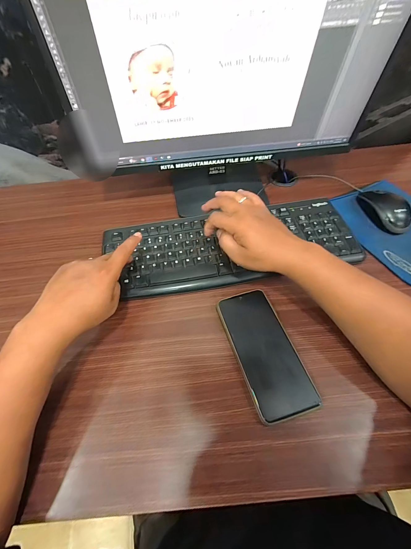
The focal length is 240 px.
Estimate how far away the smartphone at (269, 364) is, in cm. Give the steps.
Edge pixels: (245, 293), (294, 417)
Actual size across the view ≈ 18.1 cm
Apparent size = √((294 - 245)² + (417 - 293)²) = 133 px
Distance from the camera = focal length · actual size / apparent size = 240 · 18.1 / 133 = 32.7 cm
